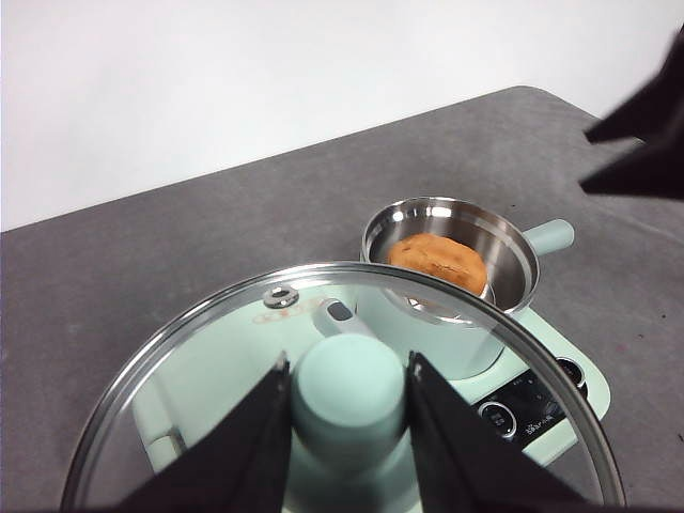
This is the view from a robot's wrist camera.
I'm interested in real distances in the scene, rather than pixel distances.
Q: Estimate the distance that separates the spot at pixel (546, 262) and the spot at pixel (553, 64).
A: Roughly 24.7 inches.
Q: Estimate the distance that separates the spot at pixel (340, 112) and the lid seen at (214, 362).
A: Roughly 22.1 inches.
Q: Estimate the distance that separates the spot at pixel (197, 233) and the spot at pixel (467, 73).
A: Roughly 23.7 inches.
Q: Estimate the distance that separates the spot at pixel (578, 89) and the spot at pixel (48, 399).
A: Roughly 48.7 inches.
